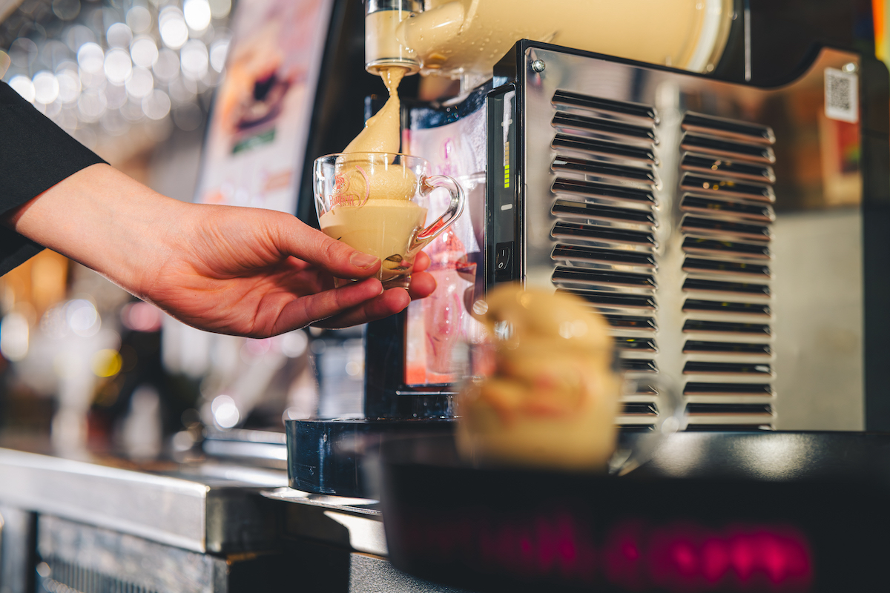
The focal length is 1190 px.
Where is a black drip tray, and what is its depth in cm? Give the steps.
Pixel: (345, 453)
Edges: (288, 467), (452, 424)
Size in pixels = sqrt((452 - 288)^2 + (467 - 424)^2) = 170 px
Actual size: about 11.9 cm
Distance = focal length * actual size / size in pixels = 1190 * 11.9 / 170 = 83.3 cm
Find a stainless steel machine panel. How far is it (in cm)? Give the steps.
Pixel: (701, 228)
Edges: (525, 50), (862, 426)
Size in pixels = sqrt((862 - 525)^2 + (426 - 50)^2) = 505 px
Actual size: about 39.4 cm
Distance = focal length * actual size / size in pixels = 1190 * 39.4 / 505 = 92.8 cm
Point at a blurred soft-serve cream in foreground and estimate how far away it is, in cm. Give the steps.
Pixel: (541, 384)
Edges: (541, 290), (541, 466)
Size in pixels = 466 - 290 = 176 px
Actual size: about 9.1 cm
Distance = focal length * actual size / size in pixels = 1190 * 9.1 / 176 = 61.5 cm
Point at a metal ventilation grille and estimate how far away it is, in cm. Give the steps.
Pixel: (704, 248)
Edges: (614, 101), (737, 427)
Size in pixels = sqrt((737 - 614)^2 + (427 - 101)^2) = 348 px
Actual size: about 26.8 cm
Distance = focal length * actual size / size in pixels = 1190 * 26.8 / 348 = 91.6 cm
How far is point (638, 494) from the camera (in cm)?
57.4
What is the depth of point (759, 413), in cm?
94.9
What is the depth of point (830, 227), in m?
1.003
